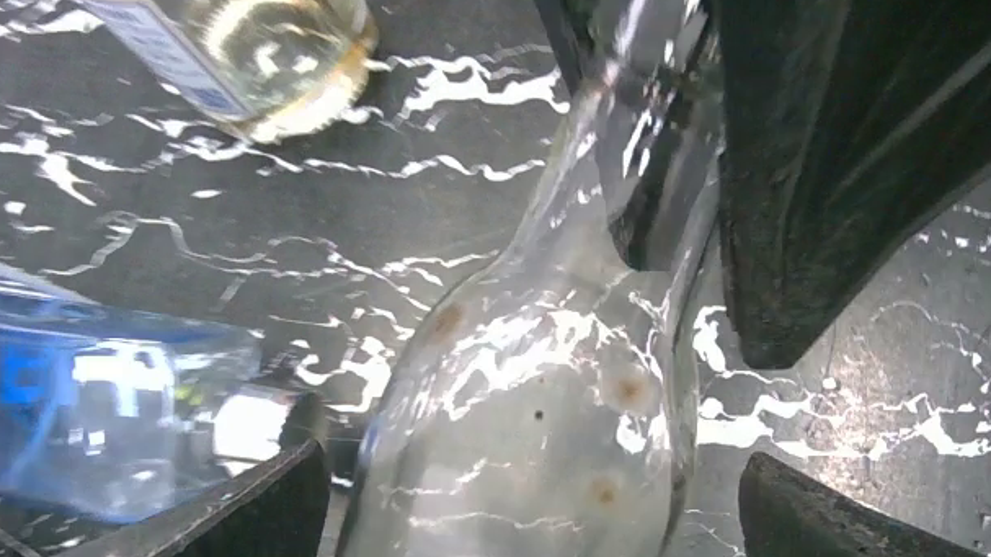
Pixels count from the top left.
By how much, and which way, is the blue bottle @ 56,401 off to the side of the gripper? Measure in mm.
152 mm left
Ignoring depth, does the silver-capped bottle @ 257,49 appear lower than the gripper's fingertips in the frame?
No
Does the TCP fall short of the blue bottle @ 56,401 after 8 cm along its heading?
No
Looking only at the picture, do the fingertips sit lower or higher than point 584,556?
Higher
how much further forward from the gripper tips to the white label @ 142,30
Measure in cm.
16 cm
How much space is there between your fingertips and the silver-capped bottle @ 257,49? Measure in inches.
8 in
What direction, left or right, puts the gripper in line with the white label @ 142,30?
Left
